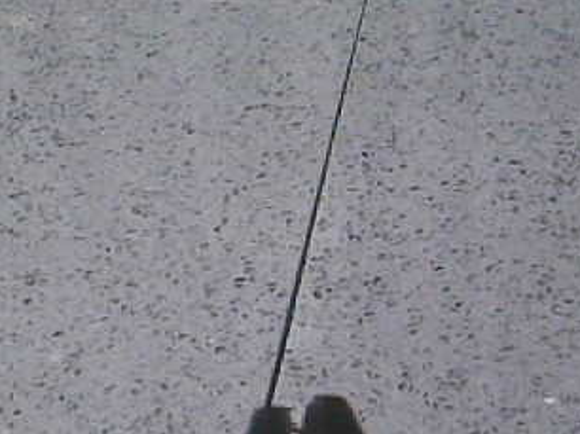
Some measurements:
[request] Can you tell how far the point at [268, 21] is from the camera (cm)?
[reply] about 36.8 centimetres
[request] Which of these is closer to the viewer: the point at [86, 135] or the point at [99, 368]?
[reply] the point at [99, 368]
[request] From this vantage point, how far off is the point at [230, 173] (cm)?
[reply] about 31.1 centimetres
